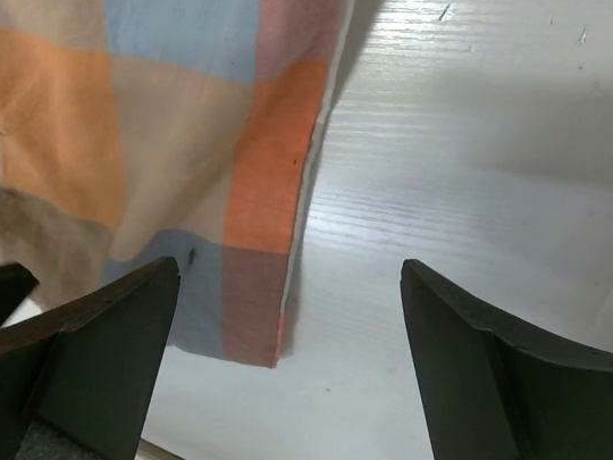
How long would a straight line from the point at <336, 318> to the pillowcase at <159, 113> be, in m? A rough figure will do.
~0.14 meters.
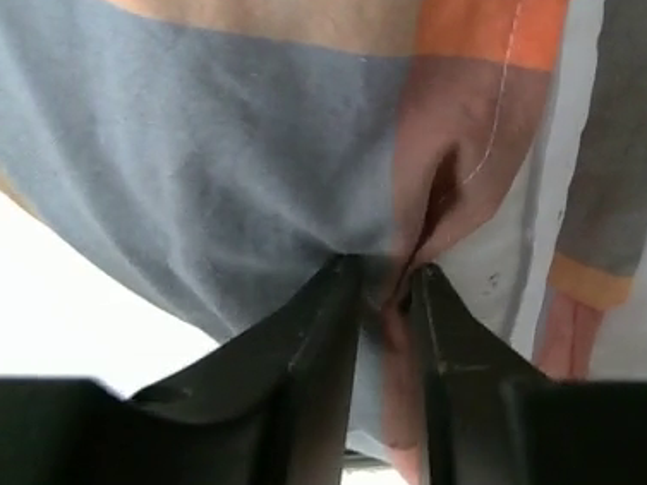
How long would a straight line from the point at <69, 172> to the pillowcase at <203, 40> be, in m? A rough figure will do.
~0.04 meters.
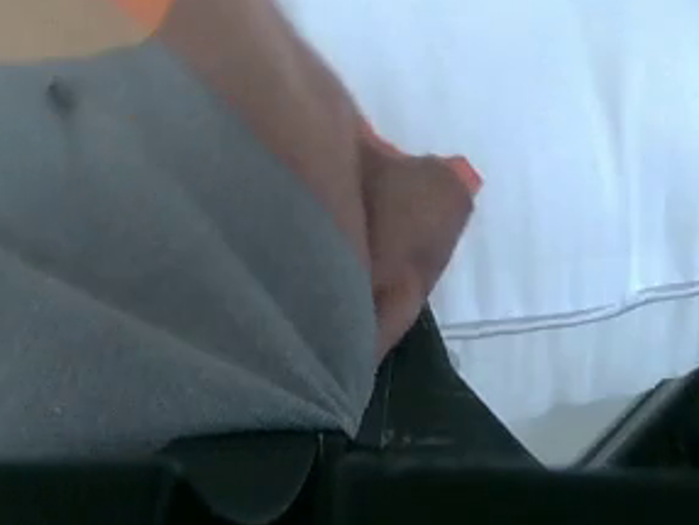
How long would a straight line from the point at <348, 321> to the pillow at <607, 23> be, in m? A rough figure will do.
~0.13 meters.
